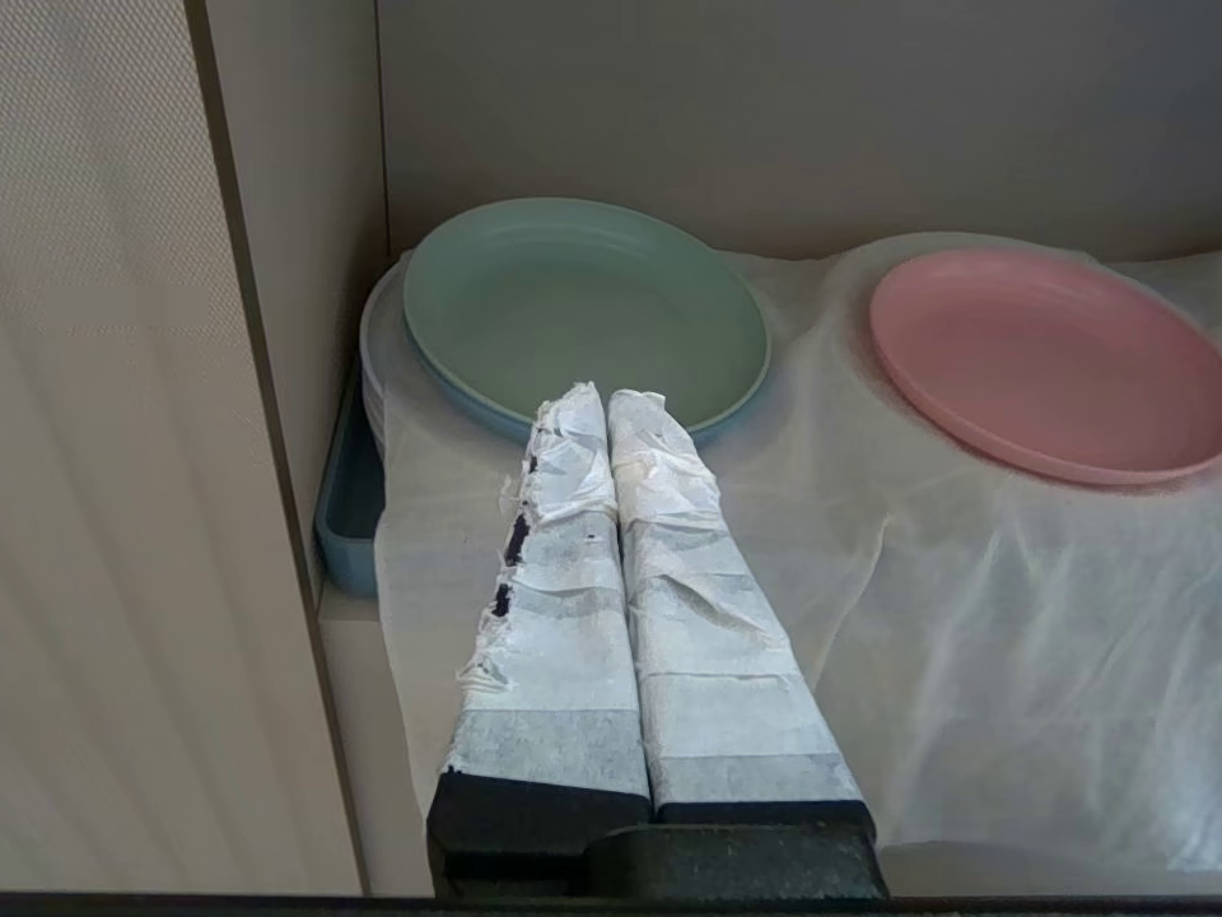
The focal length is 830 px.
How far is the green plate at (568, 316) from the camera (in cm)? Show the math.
True size ≈ 19.5 cm
Opposite edges: (405, 317), (760, 315)
Size in the image = sqrt((760 - 405)^2 + (317 - 315)^2) = 355 px
Depth = focal length * true size / size in the image = 830 * 19.5 / 355 = 45.6 cm
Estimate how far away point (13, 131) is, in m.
0.215
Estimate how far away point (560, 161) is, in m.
0.583
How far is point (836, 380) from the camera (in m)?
0.450
